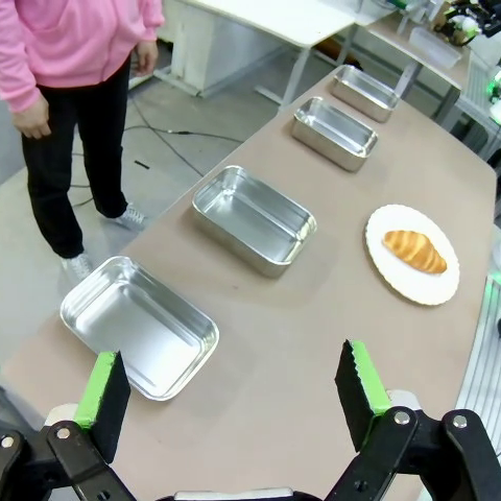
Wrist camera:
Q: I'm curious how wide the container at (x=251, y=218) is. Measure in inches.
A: Close to 7.3 in.
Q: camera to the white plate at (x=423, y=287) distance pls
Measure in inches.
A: Maybe 24.1 in.
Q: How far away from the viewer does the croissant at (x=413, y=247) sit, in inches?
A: It's 24.4 in away.
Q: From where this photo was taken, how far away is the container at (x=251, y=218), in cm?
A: Its depth is about 64.4 cm.
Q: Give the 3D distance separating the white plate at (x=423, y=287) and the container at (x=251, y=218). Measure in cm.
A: That's roughly 34.4 cm.
